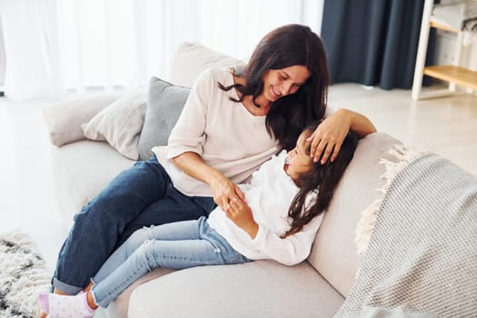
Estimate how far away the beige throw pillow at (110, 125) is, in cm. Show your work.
Endpoints: (133, 92), (133, 160)
True size ≈ 25.6 cm
Size in the image = 160 - 92 = 68 px
Focal length ≈ 620 px
Depth = focal length * true size / size in the image = 620 * 25.6 / 68 = 233.4 cm
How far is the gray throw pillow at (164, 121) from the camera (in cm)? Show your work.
Endpoints: (168, 82), (141, 160)
True size ≈ 29.3 cm
Size in the image = sqrt((168 - 141)^2 + (160 - 82)^2) = 83 px
Depth = focal length * true size / size in the image = 620 * 29.3 / 83 = 218.9 cm
